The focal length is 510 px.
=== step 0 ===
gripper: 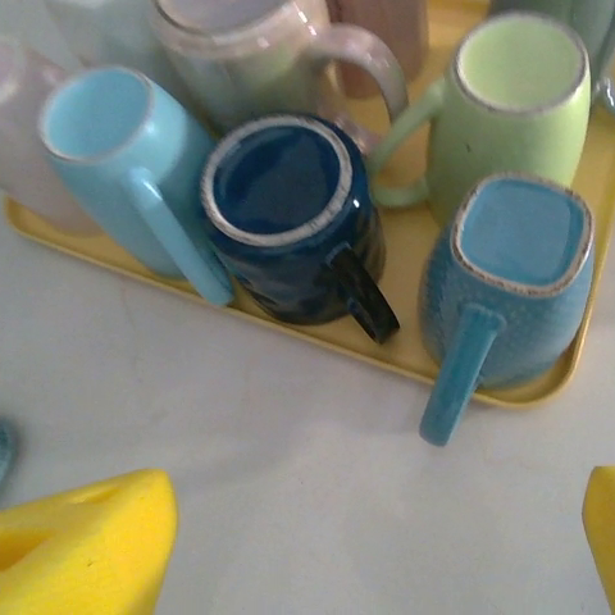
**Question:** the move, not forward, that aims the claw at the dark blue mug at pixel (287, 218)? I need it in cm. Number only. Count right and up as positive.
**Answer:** -4.0, 1.0

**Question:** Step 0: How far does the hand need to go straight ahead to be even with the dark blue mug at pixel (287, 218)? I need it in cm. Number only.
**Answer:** 14.9

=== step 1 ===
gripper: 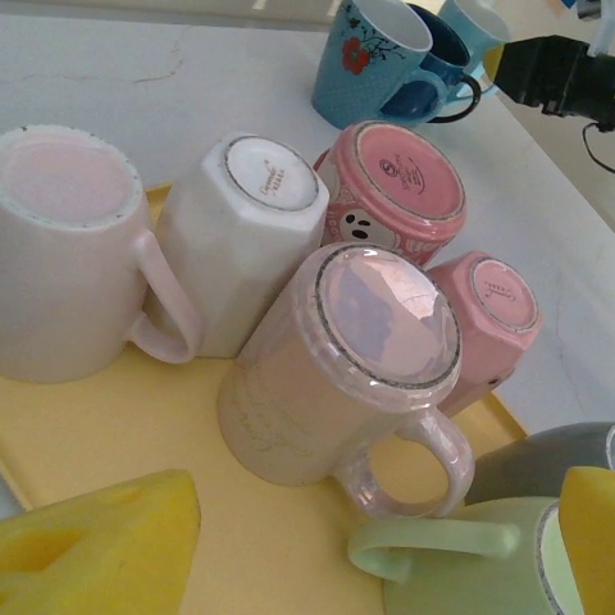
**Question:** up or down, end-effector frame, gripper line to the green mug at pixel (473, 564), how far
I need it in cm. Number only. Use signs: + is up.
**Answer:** -12.5

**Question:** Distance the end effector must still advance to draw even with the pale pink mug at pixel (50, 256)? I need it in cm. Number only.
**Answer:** 10.1

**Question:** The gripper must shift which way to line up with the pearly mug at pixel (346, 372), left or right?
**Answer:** left

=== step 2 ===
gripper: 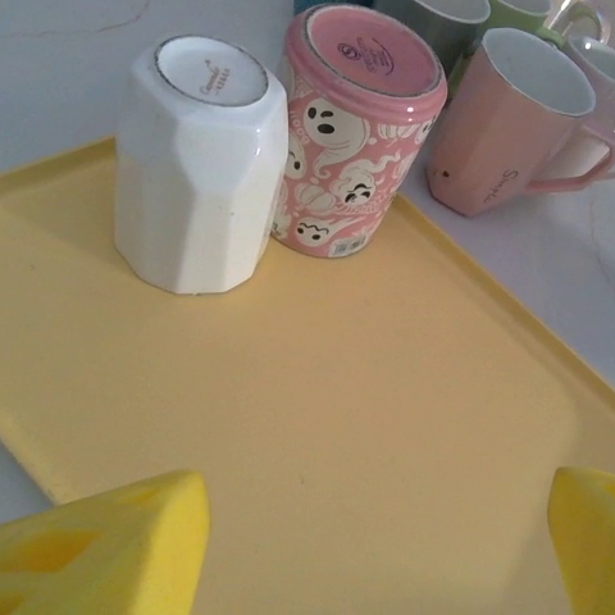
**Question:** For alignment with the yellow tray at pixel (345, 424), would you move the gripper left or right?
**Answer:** left

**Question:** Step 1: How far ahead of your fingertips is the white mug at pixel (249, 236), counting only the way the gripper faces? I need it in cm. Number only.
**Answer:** 14.1

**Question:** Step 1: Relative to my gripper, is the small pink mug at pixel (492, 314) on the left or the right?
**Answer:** right

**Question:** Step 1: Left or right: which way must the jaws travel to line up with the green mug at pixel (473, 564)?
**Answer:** right

